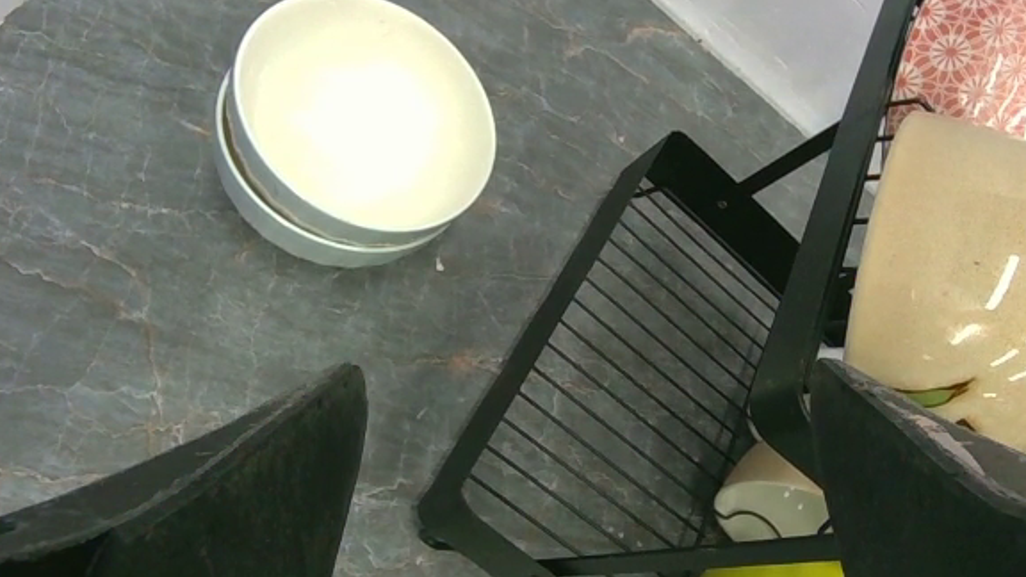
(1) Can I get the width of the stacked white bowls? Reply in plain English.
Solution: The stacked white bowls are roughly 0.115 meters across.
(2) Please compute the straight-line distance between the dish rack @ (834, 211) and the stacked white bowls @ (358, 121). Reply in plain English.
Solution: The distance of the dish rack from the stacked white bowls is about 0.214 meters.
